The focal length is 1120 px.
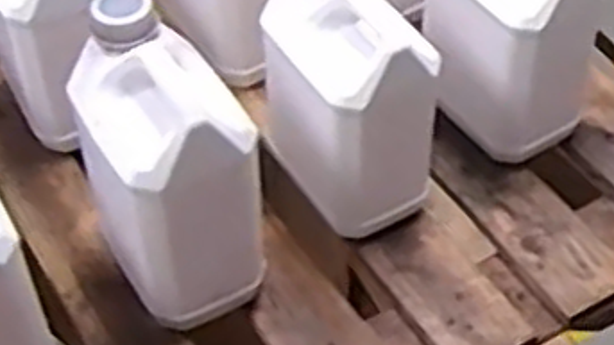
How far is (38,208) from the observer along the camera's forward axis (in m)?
1.113

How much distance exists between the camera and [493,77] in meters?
1.011

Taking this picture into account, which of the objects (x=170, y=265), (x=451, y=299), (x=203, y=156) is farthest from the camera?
(x=451, y=299)

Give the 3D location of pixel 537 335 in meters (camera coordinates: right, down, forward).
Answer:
(0.204, 0.144, 0.986)

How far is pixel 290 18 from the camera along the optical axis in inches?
38.15

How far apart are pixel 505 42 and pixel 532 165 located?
0.516 feet

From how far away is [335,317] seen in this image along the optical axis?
40.61 inches

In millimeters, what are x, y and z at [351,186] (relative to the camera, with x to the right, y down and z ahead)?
(39, 13, 970)

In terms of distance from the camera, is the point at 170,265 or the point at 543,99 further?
the point at 543,99

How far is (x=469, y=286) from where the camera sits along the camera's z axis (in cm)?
100.4

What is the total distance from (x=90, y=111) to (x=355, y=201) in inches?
9.84

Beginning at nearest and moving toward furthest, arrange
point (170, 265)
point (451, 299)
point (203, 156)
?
point (203, 156), point (170, 265), point (451, 299)

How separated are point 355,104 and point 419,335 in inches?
8.92

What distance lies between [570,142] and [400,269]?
0.235 meters

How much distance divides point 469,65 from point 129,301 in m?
0.374

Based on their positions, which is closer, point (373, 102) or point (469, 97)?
point (373, 102)

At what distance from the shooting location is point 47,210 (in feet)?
3.643

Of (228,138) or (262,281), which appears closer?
(228,138)

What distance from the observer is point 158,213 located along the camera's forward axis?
84.6cm

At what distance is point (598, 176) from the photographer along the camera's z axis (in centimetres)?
109.2

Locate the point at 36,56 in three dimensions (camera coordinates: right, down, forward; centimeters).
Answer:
(-24.5, -10.5, 101.1)

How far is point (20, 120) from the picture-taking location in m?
1.132

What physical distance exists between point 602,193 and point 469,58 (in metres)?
0.197
